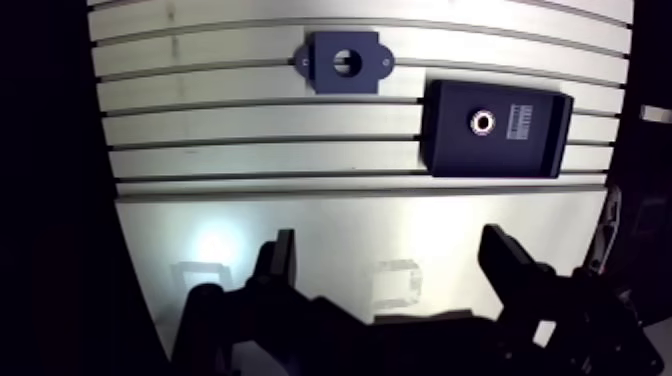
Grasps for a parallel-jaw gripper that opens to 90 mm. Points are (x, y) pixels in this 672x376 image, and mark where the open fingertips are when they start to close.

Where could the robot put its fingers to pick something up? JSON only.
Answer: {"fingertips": [[336, 25], [337, 97]]}

